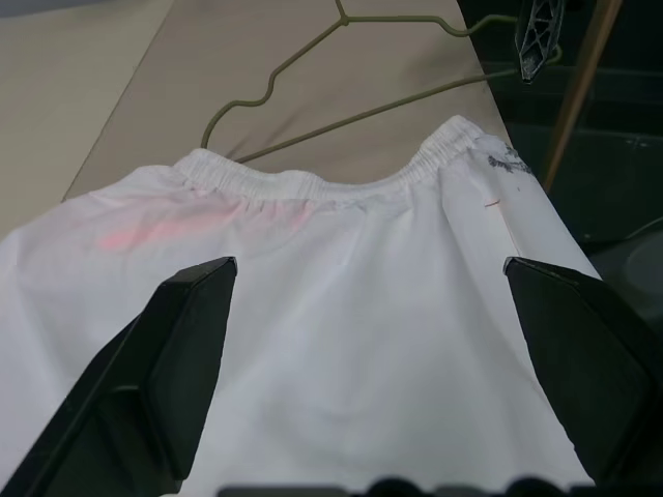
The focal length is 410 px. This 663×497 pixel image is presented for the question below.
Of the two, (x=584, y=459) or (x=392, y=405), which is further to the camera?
(x=392, y=405)

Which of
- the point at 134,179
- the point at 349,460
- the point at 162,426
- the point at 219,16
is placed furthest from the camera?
the point at 219,16

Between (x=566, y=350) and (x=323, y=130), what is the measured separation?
30.7 centimetres

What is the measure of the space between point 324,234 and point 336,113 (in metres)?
0.147

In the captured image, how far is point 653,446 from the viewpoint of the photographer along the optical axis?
0.060m

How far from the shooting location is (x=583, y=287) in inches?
3.05

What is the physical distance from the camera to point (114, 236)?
0.303 metres

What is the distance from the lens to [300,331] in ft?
0.780

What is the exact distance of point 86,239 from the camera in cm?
30.5

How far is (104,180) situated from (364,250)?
9.94 inches

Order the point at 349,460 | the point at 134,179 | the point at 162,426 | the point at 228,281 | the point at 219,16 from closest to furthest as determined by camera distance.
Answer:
the point at 162,426 < the point at 228,281 < the point at 349,460 < the point at 134,179 < the point at 219,16

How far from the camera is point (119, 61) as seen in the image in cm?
50.3

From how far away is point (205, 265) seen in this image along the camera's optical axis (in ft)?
0.315

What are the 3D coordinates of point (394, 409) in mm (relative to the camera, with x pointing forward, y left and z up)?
(210, -32, -83)

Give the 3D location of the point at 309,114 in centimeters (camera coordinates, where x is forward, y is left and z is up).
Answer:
(37.5, 2.1, 12.5)

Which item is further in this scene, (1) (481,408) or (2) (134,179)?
(2) (134,179)

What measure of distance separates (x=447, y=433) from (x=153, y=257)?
220 mm

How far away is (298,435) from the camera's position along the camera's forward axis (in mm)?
207

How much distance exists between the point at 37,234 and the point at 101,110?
184 mm

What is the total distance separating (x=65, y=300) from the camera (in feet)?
0.905

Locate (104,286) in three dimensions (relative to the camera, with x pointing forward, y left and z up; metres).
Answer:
(0.279, 0.158, -0.026)

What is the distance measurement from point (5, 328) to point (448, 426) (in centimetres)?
28.6

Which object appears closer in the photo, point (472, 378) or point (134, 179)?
point (472, 378)
